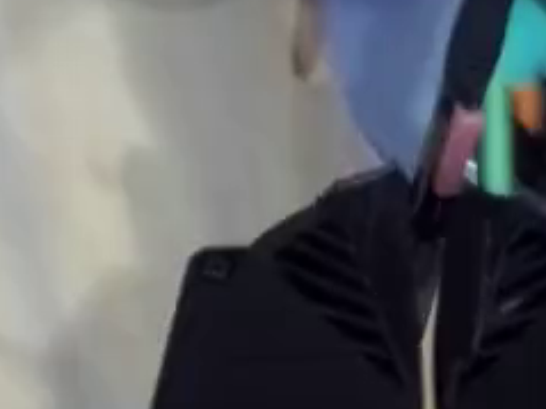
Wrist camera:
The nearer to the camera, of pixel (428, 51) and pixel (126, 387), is pixel (428, 51).
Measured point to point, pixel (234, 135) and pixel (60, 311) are 9.7 cm apart.
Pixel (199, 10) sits 31.6 cm from the camera.
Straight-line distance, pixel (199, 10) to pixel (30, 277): 12.2 cm.
